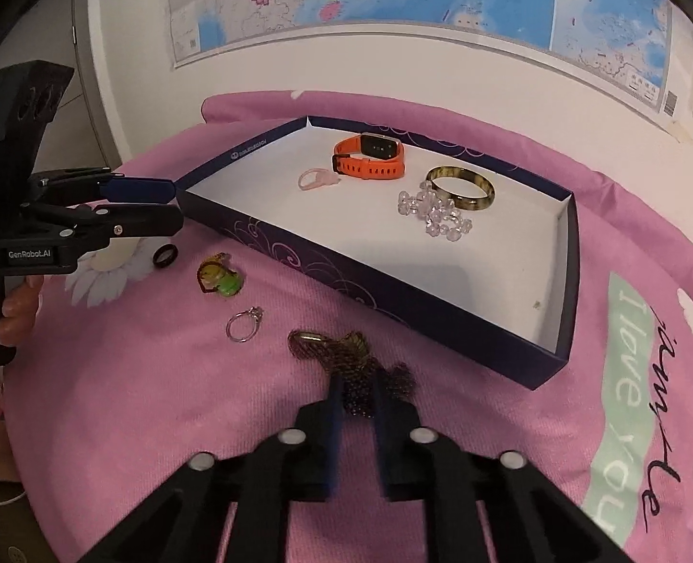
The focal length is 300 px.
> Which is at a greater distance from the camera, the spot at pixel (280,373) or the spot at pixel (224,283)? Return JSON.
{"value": "spot at pixel (224,283)"}
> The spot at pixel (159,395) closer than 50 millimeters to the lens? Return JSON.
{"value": false}
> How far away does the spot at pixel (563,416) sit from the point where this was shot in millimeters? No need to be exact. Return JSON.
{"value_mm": 104}
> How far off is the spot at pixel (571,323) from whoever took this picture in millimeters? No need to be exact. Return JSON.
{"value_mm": 108}
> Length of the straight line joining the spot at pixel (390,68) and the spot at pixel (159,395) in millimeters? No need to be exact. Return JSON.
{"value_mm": 404}
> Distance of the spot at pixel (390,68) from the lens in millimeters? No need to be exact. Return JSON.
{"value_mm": 300}
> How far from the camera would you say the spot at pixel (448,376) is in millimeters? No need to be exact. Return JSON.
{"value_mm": 128}
